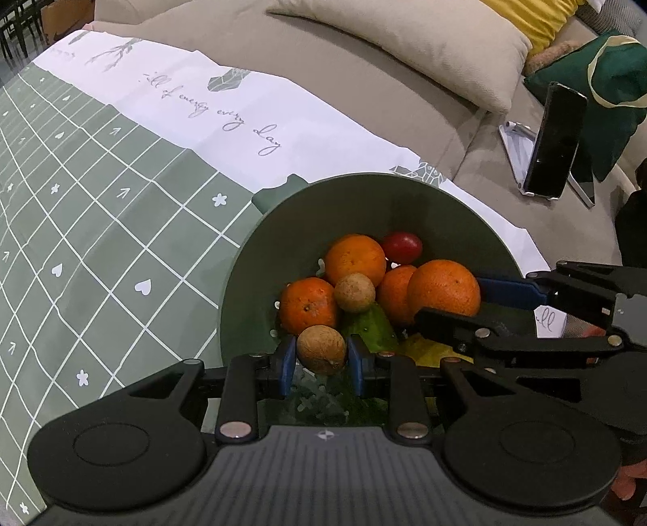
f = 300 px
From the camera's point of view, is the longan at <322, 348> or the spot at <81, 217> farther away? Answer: The spot at <81, 217>.
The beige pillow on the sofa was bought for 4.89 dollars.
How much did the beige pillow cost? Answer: 4.89 dollars
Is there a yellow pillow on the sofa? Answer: Yes, at the top right.
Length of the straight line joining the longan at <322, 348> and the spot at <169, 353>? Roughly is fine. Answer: 0.13 metres.
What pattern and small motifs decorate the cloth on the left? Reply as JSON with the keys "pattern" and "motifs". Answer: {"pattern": "white grid lines on green", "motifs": ["hearts", "flowers", "arrows"]}
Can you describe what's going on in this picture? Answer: Black gripper jaws reach over a dark green bowl of fruit resting on a patterned cloth, with a beige sofa, pillows and a phone behind it.
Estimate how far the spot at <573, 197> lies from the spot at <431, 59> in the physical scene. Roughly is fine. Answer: 0.31 metres.
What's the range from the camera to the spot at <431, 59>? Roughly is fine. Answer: 0.33 metres.
